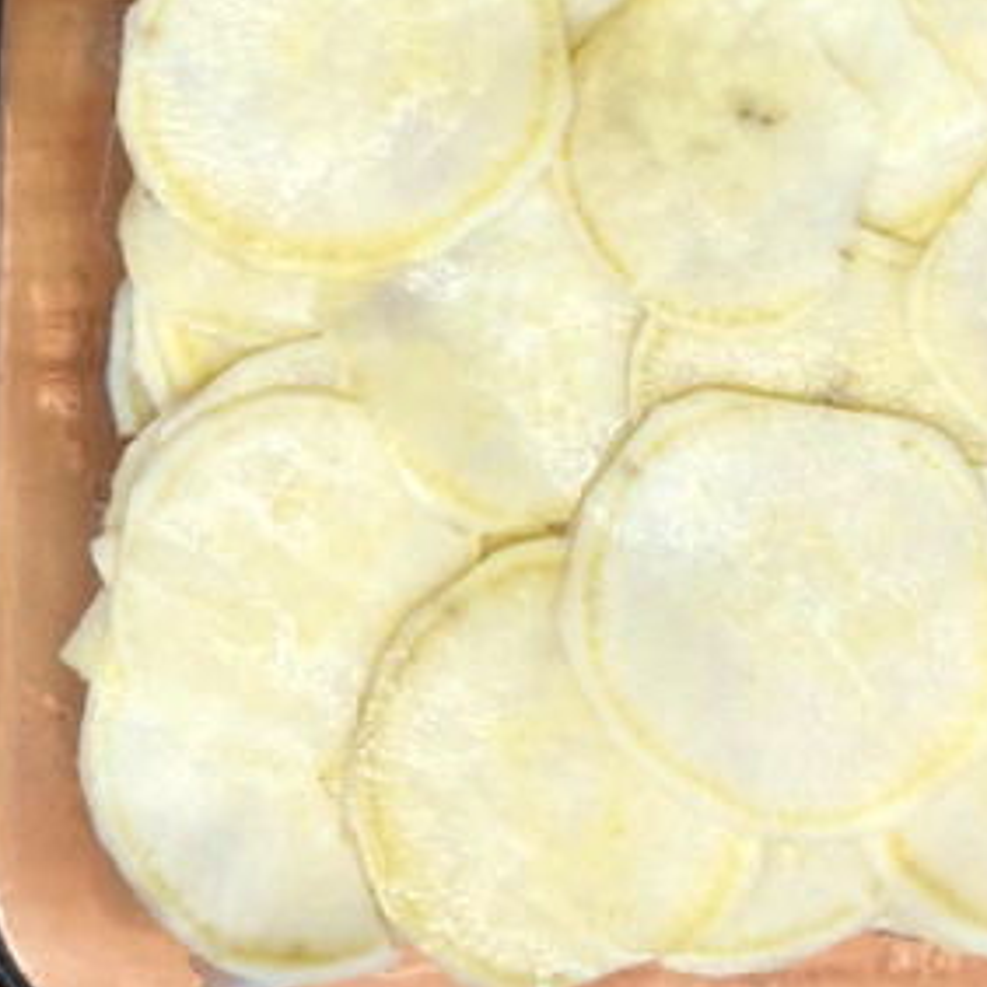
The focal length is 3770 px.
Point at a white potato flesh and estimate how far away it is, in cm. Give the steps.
Pixel: (523, 799)
Endpoints: (418, 614), (614, 971)
Size in pixels = √((614 − 418)² + (971 − 614)²) = 407 px
True size ≈ 5.7 cm
Depth = focal length × true size / size in pixels = 3770 × 5.7 / 407 = 52.8 cm
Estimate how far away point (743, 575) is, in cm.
53.1
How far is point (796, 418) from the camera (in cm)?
53.2
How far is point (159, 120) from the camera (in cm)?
54.0
